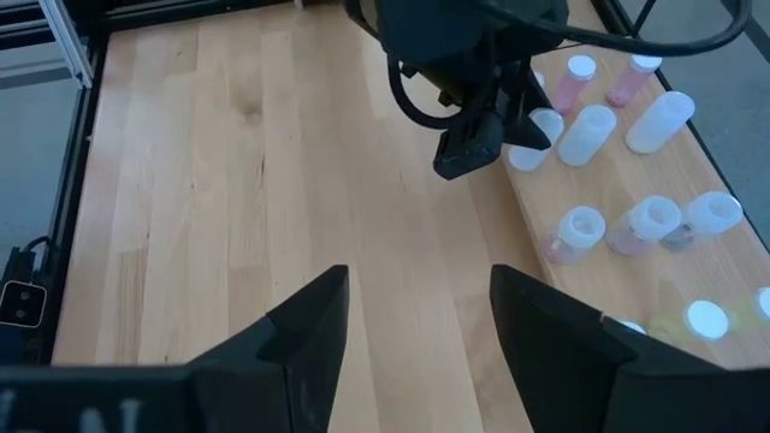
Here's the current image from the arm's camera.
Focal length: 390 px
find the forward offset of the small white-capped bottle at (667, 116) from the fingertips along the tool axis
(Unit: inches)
Close to 10.5 inches.
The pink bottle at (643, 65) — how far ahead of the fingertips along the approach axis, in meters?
0.304 meters from the fingertips.
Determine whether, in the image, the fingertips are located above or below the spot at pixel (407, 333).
In the image, the fingertips are above the spot at pixel (407, 333).
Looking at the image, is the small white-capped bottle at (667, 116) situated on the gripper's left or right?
My answer: right.
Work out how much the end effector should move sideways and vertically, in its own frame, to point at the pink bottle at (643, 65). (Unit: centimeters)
Move 24.1 centimeters to the right and 5.7 centimeters up.
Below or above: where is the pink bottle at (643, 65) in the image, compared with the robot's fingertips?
The pink bottle at (643, 65) appears above the robot's fingertips in the image.
